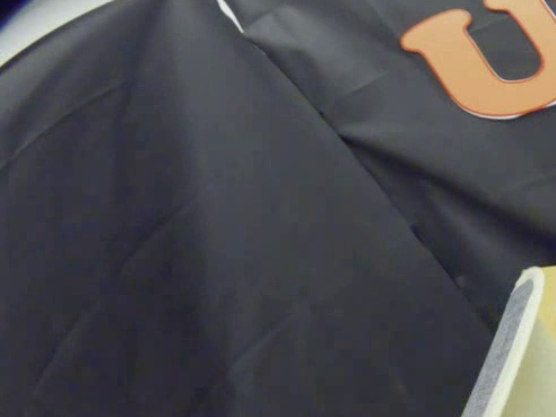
Is it the case that pixel 320,70 is closer to the camera than pixel 547,106? No
Need depth of pixel 452,398 from the camera. Give it in centimetres. About 86.9 cm
Find the depth of pixel 501,284. Give it in centimetres. About 82.5 cm
40 cm — is pixel 309,353 closer than that to the camera? No
Quick one: depth of pixel 424,272 (centimetres)? About 89.8 cm
how far away is pixel 180,113 from the camera in this shot
Give it in centimetres. About 79.2 cm
